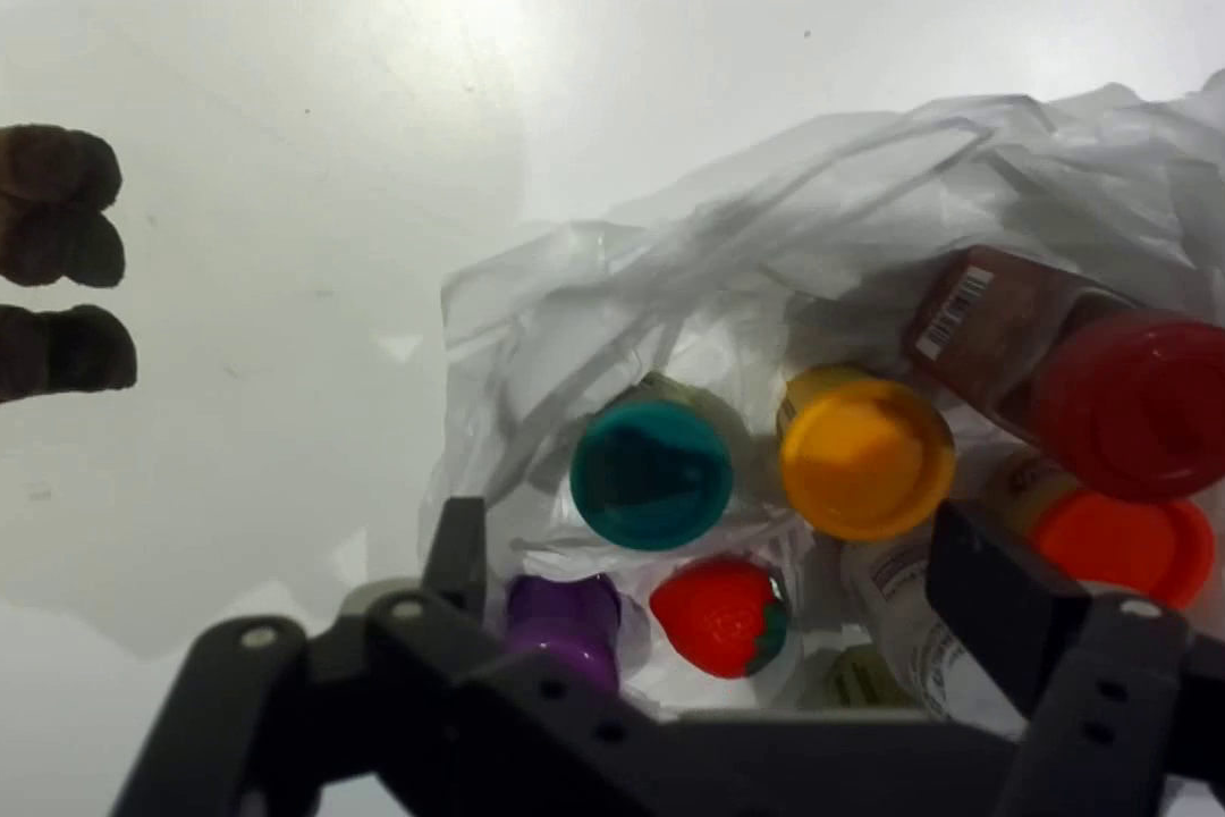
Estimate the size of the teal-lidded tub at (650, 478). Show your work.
Real size ~ 5.1 cm
Opposite edges: (569, 474), (733, 474)
Size in pixels = 733 - 569 = 164 px
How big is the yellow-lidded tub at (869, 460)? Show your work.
Real size ~ 5.1 cm
Opposite edges: (777, 451), (954, 456)
Size in pixels = sqrt((954 - 777)**2 + (456 - 451)**2) = 177 px
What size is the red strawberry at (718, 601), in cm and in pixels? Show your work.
Real size ~ 4.3 cm
Opposite edges: (693, 562), (762, 669)
Size in pixels = sqrt((762 - 693)**2 + (669 - 562)**2) = 127 px
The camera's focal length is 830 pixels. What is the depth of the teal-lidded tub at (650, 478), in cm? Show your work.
Distance from the camera = focal length * real size / size in pixels = 830 * 5.1 / 164 = 25.8 cm
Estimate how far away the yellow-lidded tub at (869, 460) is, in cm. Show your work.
Distance from the camera = focal length * real size / size in pixels = 830 * 5.1 / 177 = 23.9 cm
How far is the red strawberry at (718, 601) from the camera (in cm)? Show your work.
Distance from the camera = focal length * real size / size in pixels = 830 * 4.3 / 127 = 28.1 cm
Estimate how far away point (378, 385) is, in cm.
31.9
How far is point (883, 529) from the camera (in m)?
0.26
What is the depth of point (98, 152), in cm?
29.5
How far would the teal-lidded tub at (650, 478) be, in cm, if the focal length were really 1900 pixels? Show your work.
Distance from the camera = focal length * real size / size in pixels = 1900 * 5.1 / 164 = 59.1 cm
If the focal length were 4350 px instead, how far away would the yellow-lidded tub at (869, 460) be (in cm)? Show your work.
Distance from the camera = focal length * real size / size in pixels = 4350 * 5.1 / 177 = 125.3 cm
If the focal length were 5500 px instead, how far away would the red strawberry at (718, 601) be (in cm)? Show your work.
Distance from the camera = focal length * real size / size in pixels = 5500 * 4.3 / 127 = 186.2 cm
